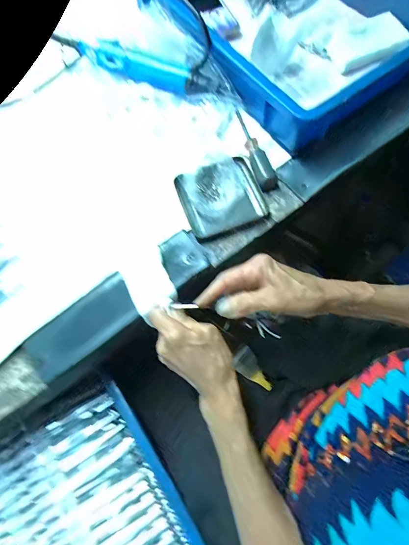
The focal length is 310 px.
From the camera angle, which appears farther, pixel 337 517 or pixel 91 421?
pixel 91 421

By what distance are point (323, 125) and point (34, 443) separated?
53.0 centimetres

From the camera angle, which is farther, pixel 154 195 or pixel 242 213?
pixel 154 195

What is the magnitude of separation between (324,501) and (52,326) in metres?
0.297

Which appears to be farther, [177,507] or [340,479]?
[177,507]

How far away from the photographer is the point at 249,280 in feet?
0.998

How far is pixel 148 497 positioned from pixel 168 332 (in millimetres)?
251

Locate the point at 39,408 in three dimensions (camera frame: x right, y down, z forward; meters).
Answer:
(-0.219, 0.182, 0.409)

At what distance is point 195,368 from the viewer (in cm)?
29.9

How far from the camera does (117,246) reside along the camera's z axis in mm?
432

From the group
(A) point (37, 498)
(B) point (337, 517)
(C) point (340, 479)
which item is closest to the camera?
(B) point (337, 517)

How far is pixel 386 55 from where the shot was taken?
0.417m

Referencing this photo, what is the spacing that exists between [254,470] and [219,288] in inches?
6.58

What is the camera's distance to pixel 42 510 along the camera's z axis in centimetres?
36.4

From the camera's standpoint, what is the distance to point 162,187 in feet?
1.420

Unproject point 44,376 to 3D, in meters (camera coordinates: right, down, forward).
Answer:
(-0.165, 0.108, 0.317)

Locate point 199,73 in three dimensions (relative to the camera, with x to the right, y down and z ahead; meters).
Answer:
(-0.007, -0.277, 0.427)

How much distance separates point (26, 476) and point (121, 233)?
0.331 meters

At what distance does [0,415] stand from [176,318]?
20.3cm

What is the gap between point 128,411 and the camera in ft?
1.319

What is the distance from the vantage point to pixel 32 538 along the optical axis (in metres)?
0.359

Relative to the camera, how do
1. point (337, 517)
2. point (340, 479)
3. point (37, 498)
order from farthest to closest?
point (37, 498), point (340, 479), point (337, 517)

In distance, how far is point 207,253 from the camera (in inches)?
14.27
